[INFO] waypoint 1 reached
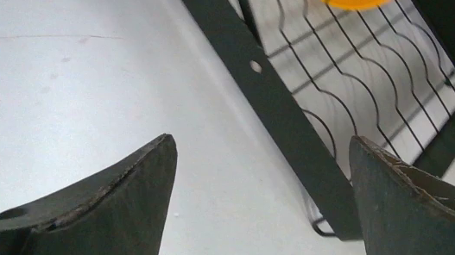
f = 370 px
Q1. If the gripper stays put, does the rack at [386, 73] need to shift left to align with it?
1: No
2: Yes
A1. 2: Yes

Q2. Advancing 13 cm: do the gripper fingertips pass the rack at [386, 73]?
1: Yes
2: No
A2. 2: No

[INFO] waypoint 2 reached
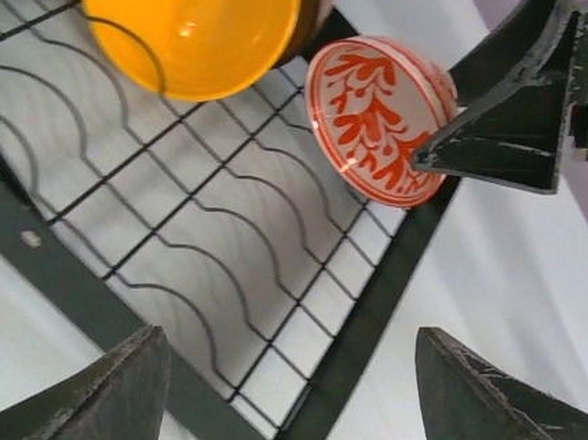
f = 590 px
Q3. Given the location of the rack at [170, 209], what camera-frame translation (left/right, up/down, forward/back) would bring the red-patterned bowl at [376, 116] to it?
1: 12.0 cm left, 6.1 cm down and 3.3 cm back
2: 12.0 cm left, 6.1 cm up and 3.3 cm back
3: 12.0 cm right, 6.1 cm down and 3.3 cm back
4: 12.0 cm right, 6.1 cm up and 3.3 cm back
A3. 1: 12.0 cm left, 6.1 cm down and 3.3 cm back

